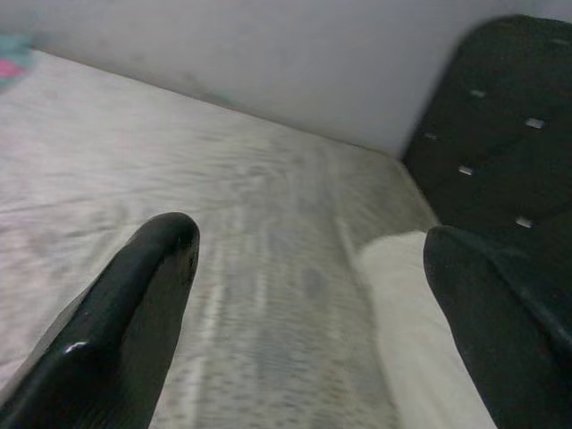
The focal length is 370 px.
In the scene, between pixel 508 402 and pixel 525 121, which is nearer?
pixel 508 402

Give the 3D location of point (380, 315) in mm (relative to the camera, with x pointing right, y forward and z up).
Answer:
(151, 593, -170)

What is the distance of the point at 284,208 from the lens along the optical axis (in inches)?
33.76

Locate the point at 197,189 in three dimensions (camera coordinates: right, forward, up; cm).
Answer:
(-20.5, 81.2, 5.3)

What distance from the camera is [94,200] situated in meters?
0.674

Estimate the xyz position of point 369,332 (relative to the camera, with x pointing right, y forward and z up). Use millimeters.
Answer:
(139, 620, -205)

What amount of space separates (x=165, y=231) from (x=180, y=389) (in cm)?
42.3

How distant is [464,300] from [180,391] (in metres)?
0.439

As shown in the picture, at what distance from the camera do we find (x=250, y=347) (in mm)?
518

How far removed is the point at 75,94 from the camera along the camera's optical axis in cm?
102.1

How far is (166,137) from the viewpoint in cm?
97.0

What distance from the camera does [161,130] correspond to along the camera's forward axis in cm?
99.1

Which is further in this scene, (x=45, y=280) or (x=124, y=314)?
(x=45, y=280)

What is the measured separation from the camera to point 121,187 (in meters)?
0.733

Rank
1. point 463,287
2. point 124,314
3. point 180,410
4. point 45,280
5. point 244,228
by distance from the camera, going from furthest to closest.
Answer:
point 244,228 > point 45,280 > point 180,410 > point 463,287 > point 124,314

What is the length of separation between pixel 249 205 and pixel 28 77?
2.508 ft

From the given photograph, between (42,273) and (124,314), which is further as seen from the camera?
(42,273)

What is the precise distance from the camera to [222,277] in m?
0.614

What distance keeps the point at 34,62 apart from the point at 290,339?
117.3cm

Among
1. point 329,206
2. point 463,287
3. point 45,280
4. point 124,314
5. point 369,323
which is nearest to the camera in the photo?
point 124,314

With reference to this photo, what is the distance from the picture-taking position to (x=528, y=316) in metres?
0.064

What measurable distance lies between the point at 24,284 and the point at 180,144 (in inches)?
21.65

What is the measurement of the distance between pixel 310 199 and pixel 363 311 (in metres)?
0.354
